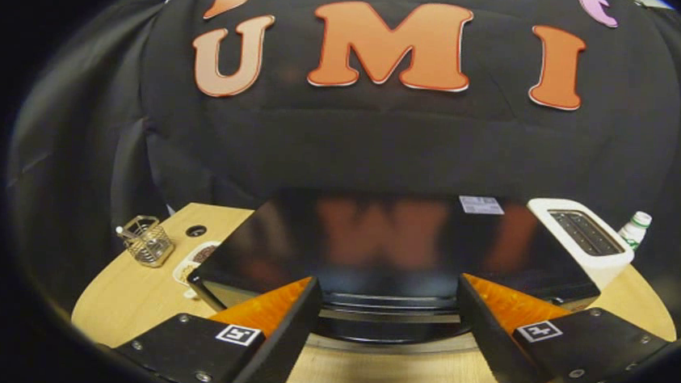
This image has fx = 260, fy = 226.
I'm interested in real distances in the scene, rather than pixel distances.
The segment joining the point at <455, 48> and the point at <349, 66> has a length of 0.214 m.
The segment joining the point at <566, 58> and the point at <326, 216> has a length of 0.610 m.
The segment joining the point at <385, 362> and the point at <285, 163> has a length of 0.526 m.
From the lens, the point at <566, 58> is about 0.337 m away.
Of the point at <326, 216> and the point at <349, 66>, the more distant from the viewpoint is the point at <349, 66>.
